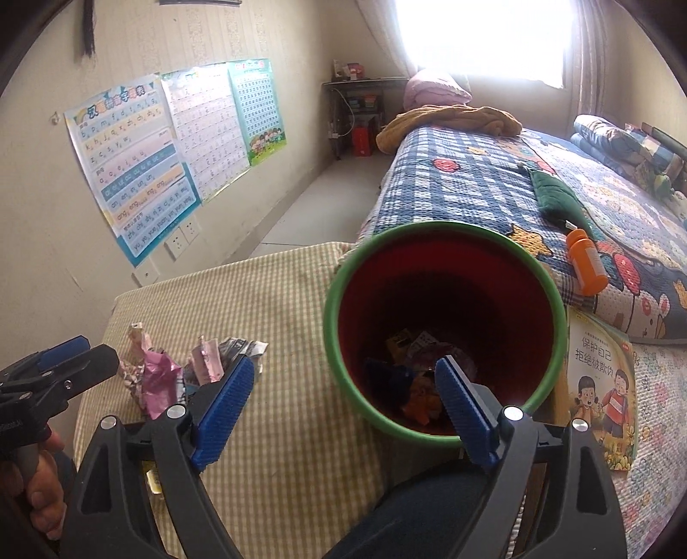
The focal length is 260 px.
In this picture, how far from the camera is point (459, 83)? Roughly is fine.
159cm
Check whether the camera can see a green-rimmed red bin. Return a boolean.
true
